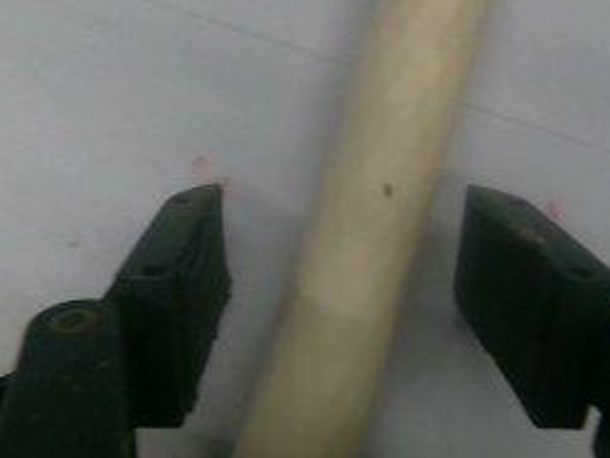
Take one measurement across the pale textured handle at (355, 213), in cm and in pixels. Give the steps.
Real span ≈ 1.7 cm
Edge pixels: (318, 201), (418, 233)
Span in the image = √((418 − 318)² + (233 − 201)²) = 105 px
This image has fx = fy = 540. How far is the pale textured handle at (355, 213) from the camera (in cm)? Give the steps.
Distance from the camera = focal length × real span ÷ span in the image = 540 × 1.7 ÷ 105 = 8.7 cm
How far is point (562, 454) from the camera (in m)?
0.107
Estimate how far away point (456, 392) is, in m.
0.108
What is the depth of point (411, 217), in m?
0.088
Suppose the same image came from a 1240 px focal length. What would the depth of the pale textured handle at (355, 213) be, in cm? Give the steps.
Distance from the camera = focal length × real span ÷ span in the image = 1240 × 1.7 ÷ 105 = 20.1 cm
